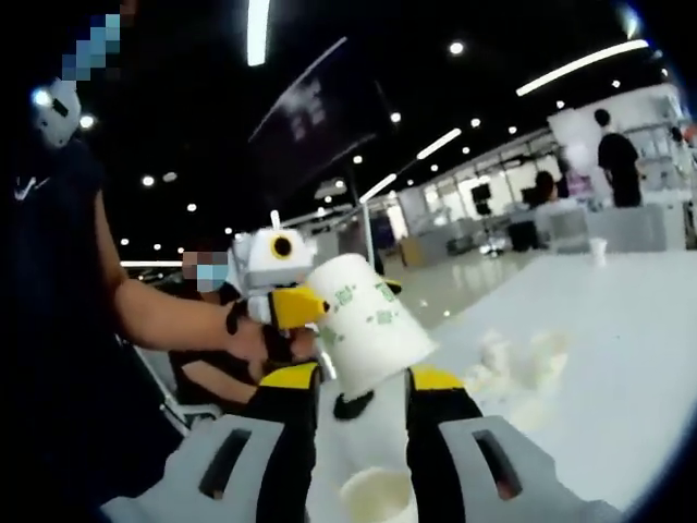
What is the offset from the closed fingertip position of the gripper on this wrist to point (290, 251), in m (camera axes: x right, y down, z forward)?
(-0.088, -0.071, 0.120)

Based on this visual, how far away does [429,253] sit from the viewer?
5135 mm

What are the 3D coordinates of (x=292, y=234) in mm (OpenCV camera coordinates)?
(-76, -34, 253)

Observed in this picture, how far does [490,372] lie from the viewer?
316mm

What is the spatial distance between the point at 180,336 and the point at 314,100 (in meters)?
0.636

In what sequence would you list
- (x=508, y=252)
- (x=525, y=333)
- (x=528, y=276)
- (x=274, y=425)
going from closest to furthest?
(x=274, y=425) < (x=525, y=333) < (x=528, y=276) < (x=508, y=252)

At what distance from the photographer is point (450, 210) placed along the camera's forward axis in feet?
17.247

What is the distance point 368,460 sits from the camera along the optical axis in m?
0.255

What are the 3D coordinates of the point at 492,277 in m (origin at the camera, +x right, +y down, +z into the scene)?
(2.045, 0.189, 3.128)

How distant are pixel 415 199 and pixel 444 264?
179.4 cm

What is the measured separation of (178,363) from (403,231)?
5503 mm

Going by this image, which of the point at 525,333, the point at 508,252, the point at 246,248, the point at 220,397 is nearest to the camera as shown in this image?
the point at 246,248

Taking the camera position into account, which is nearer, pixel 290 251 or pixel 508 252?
pixel 290 251

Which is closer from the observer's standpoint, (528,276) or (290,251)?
(290,251)

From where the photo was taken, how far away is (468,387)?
0.921 feet

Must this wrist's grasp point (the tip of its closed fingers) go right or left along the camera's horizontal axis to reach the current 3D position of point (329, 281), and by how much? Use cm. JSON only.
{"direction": "left", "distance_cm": 2.9}

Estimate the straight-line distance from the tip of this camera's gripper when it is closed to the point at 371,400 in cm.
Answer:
35.8

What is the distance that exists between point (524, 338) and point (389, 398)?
0.327 meters

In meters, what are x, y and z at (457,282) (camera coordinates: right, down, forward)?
(1.593, 0.288, 3.503)

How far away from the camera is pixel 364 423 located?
1.140 ft

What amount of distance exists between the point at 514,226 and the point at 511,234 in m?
0.193

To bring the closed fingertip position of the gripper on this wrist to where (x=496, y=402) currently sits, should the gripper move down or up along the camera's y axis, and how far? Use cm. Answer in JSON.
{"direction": "down", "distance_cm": 12.9}

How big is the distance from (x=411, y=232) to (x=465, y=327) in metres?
5.204

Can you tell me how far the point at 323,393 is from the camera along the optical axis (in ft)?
1.573

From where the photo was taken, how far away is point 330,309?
131 mm

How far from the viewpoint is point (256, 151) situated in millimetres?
762

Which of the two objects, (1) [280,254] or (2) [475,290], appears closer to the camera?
(1) [280,254]
